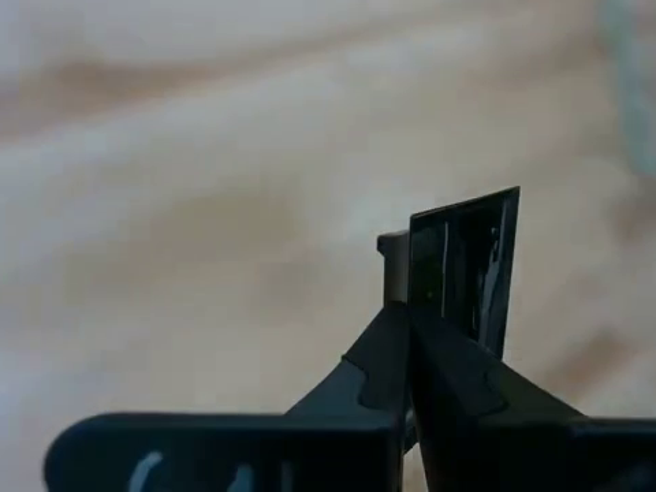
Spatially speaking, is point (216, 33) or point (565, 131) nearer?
point (216, 33)

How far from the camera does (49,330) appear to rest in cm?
18.9

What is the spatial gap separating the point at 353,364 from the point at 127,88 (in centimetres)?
16.8

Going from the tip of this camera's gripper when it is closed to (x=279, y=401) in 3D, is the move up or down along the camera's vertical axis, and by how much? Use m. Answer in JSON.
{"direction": "down", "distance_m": 0.057}

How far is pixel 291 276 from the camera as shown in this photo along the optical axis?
218 mm

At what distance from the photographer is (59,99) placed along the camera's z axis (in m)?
0.183

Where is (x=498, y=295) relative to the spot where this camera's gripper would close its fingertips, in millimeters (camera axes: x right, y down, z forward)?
(32, -4, 26)

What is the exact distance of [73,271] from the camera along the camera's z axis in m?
0.190

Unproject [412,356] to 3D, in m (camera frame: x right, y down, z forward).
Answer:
(0.016, 0.021, 0.085)

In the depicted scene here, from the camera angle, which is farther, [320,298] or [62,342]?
[320,298]

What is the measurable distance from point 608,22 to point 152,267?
30.7cm

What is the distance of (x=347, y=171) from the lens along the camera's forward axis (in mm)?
222

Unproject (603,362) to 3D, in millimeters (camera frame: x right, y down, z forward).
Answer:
(195, 83, 293)

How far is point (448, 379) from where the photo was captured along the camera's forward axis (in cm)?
6.8

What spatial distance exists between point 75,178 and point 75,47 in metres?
0.051

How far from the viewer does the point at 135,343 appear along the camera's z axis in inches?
7.85

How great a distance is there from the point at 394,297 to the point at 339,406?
57 mm

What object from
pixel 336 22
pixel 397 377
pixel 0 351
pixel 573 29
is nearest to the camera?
pixel 397 377

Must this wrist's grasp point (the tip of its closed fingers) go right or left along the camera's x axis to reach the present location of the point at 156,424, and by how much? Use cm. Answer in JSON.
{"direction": "left", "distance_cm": 3.4}

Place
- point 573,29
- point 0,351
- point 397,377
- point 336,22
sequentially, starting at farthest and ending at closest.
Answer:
point 573,29 > point 336,22 > point 0,351 > point 397,377

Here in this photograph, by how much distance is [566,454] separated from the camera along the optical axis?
0.120 feet

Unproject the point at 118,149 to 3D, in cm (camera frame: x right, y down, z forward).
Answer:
(-8.5, -4.0, 19.1)

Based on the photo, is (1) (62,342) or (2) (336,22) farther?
(2) (336,22)

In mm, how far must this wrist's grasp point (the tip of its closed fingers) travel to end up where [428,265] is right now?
17

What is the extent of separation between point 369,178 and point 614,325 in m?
0.214

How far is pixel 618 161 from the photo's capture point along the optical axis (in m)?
0.281

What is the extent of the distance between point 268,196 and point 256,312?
0.055 meters
